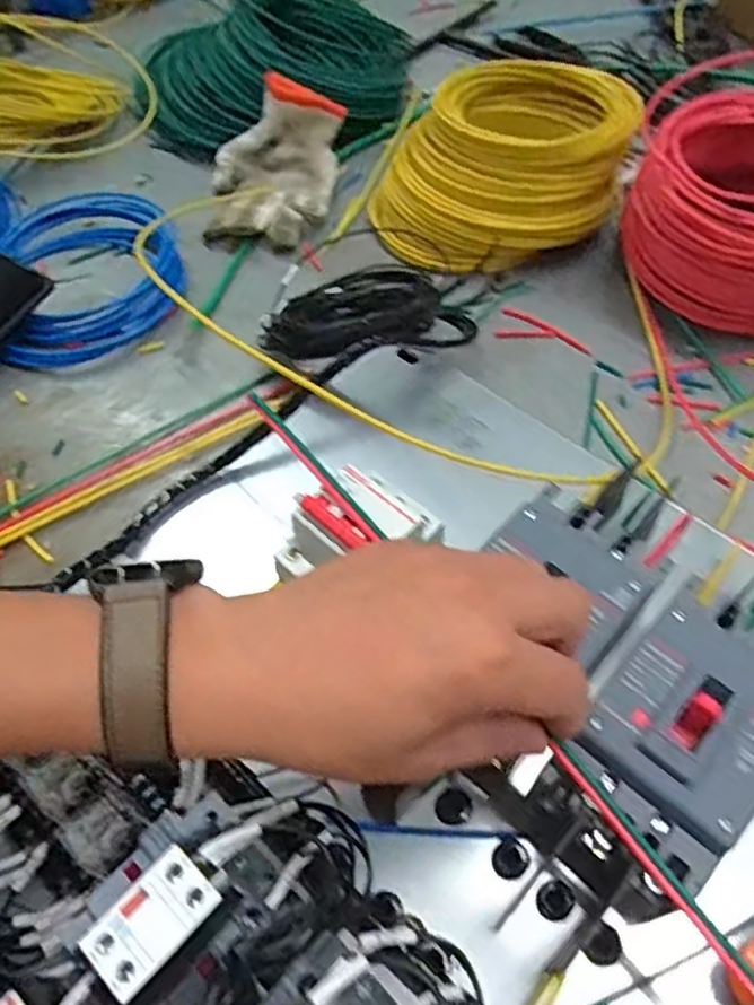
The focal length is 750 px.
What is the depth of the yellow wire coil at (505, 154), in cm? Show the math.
Endpoints: (375, 190), (616, 190)
True size ~ 20.0 cm
Size in pixels = 616 - 375 = 241 px
Depth = focal length * true size / size in pixels = 750 * 20.0 / 241 = 62.2 cm
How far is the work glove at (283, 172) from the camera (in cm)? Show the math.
Endpoints: (299, 83), (274, 249)
True size ~ 14.7 cm
Size in pixels = sqrt((299 - 274)**2 + (249 - 83)**2) = 168 px
Depth = focal length * true size / size in pixels = 750 * 14.7 / 168 = 65.6 cm
